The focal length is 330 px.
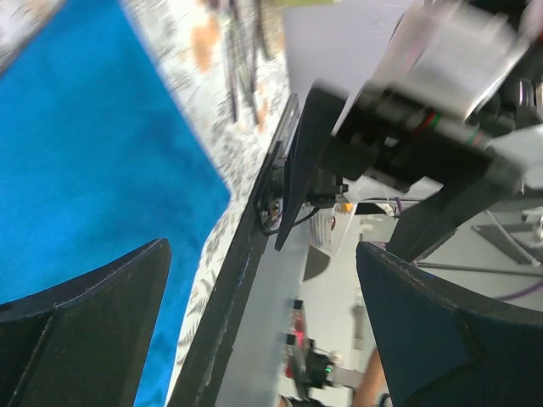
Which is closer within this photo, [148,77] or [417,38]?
[417,38]

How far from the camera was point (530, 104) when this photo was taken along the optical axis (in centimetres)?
25.0

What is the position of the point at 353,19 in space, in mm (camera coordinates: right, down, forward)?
(178, -376, 664)

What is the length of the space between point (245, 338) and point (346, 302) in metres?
2.054

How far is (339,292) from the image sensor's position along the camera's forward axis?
2.429 m

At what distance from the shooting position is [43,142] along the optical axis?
0.602 ft

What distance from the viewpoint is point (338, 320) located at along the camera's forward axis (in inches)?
92.95

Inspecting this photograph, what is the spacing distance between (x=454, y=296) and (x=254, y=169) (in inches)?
19.00

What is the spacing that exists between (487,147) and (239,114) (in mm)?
345

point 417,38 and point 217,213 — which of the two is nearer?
point 417,38

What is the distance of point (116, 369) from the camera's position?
0.098 m

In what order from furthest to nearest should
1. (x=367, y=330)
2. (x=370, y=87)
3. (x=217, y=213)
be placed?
1. (x=367, y=330)
2. (x=217, y=213)
3. (x=370, y=87)

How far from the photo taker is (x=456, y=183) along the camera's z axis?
20.9cm

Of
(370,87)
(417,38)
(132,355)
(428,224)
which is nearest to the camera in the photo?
(132,355)

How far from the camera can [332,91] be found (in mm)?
182

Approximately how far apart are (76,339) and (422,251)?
0.687ft

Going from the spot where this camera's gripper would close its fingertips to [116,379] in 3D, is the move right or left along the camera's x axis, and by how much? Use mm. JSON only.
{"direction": "left", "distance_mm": 42}

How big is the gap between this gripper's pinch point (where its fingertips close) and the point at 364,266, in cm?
4.5

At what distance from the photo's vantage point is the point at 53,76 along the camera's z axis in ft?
0.611

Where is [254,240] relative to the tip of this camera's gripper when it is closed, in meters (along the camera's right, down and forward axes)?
(-0.015, 0.040, 0.422)

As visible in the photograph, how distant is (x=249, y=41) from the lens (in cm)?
49.7

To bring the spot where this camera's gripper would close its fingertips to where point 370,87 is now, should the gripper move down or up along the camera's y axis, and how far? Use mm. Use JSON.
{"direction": "up", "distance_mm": 87}

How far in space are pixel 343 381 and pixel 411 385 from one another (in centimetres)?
118.9

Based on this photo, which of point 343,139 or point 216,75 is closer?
point 343,139

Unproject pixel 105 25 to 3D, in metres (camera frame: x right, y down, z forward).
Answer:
(-0.103, -0.117, 0.212)

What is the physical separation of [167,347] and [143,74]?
0.766 feet

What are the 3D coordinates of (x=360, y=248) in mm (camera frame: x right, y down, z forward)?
(41, 18, 144)
